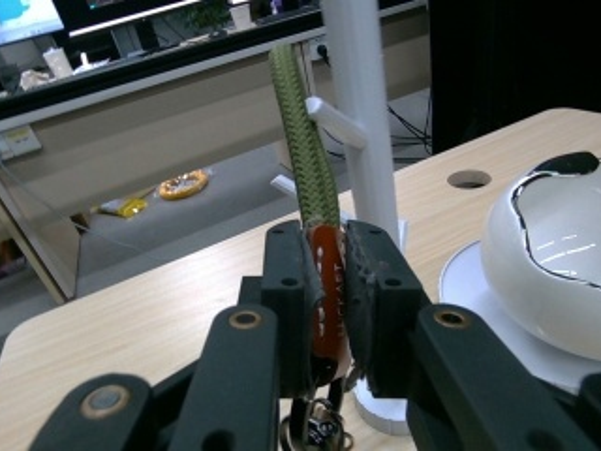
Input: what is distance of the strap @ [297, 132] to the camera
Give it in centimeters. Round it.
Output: I'd say 12 cm.
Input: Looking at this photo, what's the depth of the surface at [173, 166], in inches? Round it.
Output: I'd estimate 66 in.
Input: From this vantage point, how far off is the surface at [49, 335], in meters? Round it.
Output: About 0.42 m from the camera.
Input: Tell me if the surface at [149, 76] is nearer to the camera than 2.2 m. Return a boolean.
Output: True
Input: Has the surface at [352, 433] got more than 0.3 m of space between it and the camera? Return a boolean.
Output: False
